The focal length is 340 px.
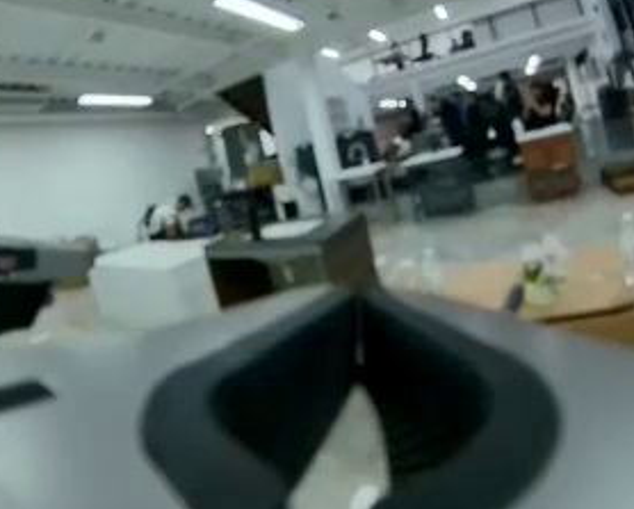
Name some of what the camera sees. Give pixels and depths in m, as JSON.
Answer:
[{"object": "table", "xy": [596, 286], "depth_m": 0.980}]

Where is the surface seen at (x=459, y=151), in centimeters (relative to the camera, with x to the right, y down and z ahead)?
(167.2, -112.3, 366.7)

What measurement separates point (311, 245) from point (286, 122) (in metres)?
4.217

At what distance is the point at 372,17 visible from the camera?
373.5 cm

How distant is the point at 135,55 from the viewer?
149.87 inches

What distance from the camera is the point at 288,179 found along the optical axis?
5433 mm

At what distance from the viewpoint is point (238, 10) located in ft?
8.224

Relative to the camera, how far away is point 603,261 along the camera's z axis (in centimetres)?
108.8

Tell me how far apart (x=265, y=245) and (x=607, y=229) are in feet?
8.231

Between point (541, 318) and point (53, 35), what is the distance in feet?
14.898

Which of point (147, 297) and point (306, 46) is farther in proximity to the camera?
point (306, 46)

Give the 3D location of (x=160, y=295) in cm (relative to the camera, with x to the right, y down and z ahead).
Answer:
(-115.8, 35.0, 262.0)

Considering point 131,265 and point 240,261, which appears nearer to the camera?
point 240,261

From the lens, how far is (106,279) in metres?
3.018

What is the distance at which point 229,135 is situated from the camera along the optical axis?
5.781 meters

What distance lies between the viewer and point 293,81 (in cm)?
502.4

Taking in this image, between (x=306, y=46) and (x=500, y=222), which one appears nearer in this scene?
(x=500, y=222)

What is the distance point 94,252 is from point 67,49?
9.503 ft
